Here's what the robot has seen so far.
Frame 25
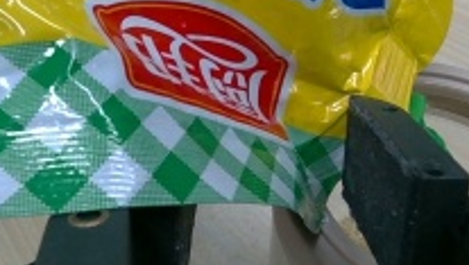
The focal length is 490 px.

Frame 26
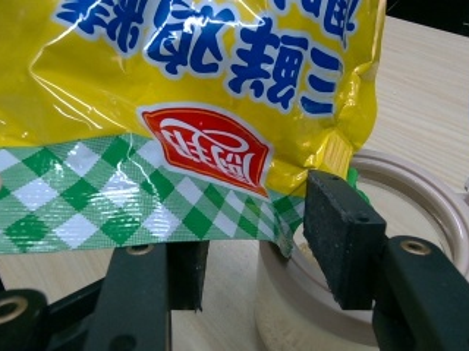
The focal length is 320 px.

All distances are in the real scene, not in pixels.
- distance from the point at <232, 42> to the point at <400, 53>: 15.7 in
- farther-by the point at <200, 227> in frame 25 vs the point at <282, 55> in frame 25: 4.4 in
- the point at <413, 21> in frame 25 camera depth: 4.1 in
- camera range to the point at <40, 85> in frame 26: 3.5 in
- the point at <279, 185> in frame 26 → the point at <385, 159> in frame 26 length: 2.5 in
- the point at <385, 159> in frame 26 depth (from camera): 5.4 in
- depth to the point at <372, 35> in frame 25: 3.9 in
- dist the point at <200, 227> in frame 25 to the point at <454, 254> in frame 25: 6.0 in
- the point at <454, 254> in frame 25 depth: 2.9 in
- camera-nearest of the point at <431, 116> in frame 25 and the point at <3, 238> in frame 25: the point at <431, 116> in frame 25
